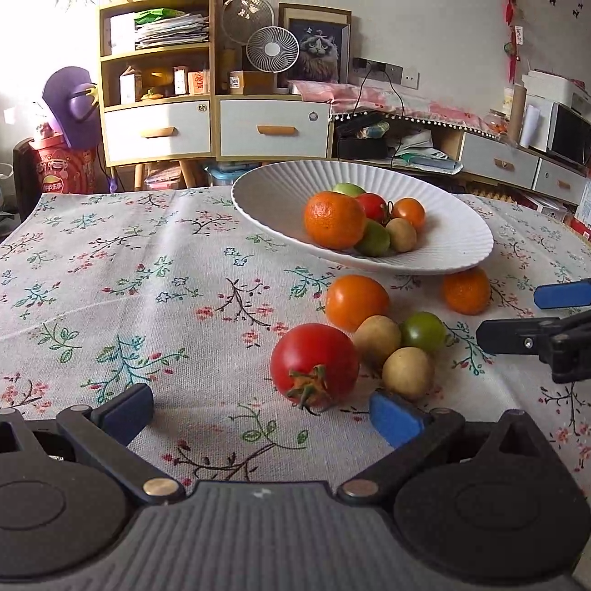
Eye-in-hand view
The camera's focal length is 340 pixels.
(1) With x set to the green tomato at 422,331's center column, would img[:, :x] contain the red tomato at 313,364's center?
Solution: yes
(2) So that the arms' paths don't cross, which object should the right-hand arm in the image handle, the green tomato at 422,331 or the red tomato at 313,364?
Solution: the green tomato
